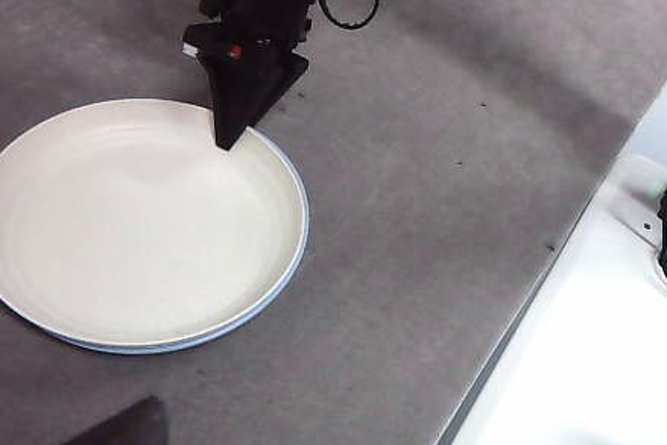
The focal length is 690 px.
Robot self-check: advance 70 cm in gripper direction; still short of the white plate at column 131, row 225?
nope
With respect to the gripper, is the white plate at column 131, row 225 located on the left or on the right?
left
